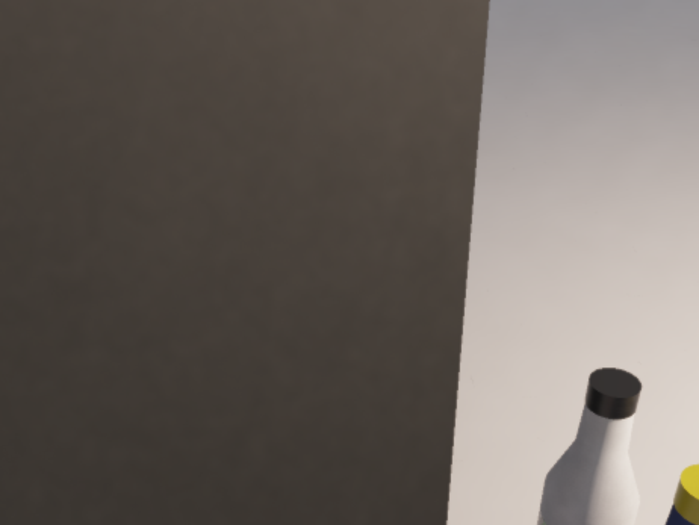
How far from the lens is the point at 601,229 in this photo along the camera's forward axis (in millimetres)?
1169

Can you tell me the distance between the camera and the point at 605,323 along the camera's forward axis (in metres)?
0.96

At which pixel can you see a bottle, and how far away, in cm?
(586, 521), 51.5 cm

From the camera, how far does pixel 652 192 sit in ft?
4.17

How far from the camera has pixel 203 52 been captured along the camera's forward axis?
0.28 meters
